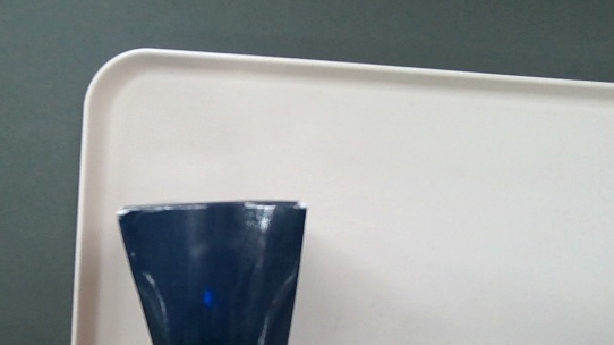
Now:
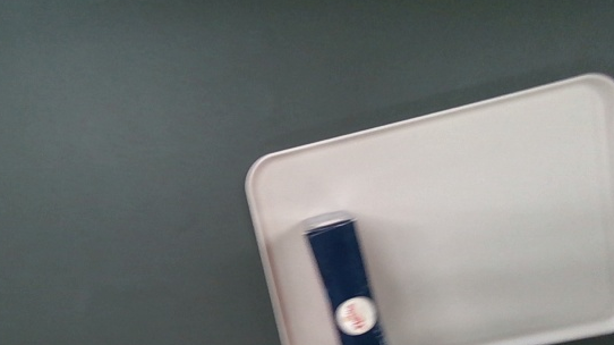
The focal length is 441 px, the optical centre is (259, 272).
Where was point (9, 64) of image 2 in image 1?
out of view
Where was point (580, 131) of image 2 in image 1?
out of view
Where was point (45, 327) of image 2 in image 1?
out of view
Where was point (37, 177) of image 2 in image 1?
out of view
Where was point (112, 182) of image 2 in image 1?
out of view
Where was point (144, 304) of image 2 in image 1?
out of view
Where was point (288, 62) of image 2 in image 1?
out of view
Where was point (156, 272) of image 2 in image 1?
out of view
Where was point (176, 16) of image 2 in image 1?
out of view
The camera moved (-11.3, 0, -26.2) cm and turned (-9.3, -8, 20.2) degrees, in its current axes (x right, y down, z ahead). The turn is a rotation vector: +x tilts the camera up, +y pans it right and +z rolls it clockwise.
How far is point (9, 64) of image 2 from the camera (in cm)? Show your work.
In image 1: out of view, so can't triangulate
Depth by eye ≈ 42.8 cm
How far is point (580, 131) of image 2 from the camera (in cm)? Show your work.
In image 1: out of view, so can't triangulate
Depth by eye ≈ 41.1 cm
